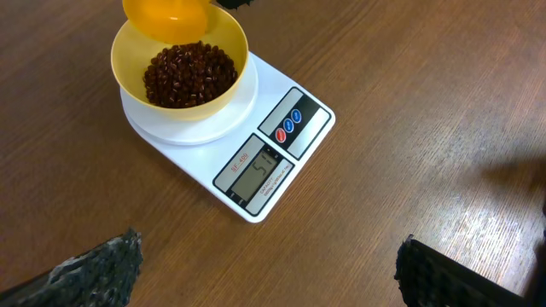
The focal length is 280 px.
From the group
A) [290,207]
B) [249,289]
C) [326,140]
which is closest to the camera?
[249,289]

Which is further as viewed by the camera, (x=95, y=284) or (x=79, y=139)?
(x=79, y=139)

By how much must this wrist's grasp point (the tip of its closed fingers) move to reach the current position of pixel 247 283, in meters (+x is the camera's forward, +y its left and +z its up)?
(0.170, 0.023, -0.091)

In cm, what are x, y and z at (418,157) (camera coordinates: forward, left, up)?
(31.9, -16.8, -0.4)

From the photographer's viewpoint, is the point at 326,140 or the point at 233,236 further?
the point at 326,140

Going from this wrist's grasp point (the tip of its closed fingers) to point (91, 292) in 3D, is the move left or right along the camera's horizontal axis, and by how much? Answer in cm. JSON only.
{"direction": "left", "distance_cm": 4.6}

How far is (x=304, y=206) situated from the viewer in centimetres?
29.3

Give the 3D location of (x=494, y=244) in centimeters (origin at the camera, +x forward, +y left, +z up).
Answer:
(29.3, -23.7, -9.6)

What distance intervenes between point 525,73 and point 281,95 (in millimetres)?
338

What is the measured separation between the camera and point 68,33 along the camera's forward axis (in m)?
0.347

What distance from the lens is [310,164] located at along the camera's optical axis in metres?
0.308

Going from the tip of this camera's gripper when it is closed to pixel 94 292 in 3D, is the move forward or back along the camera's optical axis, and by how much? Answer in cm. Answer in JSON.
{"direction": "back", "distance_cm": 2.3}

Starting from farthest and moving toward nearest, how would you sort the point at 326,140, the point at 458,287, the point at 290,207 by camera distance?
1. the point at 326,140
2. the point at 290,207
3. the point at 458,287

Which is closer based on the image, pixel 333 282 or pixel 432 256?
pixel 432 256

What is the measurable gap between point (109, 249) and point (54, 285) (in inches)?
0.74

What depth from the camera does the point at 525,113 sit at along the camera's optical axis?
348 millimetres

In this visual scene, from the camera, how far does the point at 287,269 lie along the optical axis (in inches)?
10.69

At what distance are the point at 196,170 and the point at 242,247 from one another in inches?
3.50

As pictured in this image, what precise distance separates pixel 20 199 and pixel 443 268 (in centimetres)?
36.5

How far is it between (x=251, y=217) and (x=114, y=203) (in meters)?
0.142

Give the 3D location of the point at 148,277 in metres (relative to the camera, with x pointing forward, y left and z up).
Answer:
(0.261, 0.119, -0.117)

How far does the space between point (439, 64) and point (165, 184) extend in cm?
37.5

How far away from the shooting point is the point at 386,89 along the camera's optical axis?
34.7 centimetres

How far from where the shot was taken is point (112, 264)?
0.079 meters

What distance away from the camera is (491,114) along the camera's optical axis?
345mm

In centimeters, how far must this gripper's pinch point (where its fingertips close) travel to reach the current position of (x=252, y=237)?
19.2

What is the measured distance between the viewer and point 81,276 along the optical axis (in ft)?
0.219
